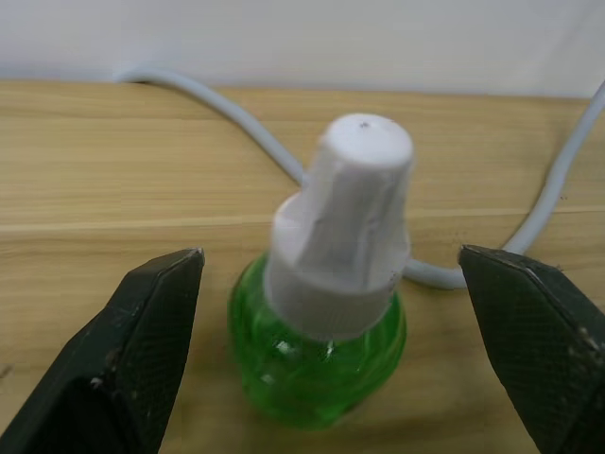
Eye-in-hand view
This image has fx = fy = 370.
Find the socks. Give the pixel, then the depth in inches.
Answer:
The camera can't see the socks from here.
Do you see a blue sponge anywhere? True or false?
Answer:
False.
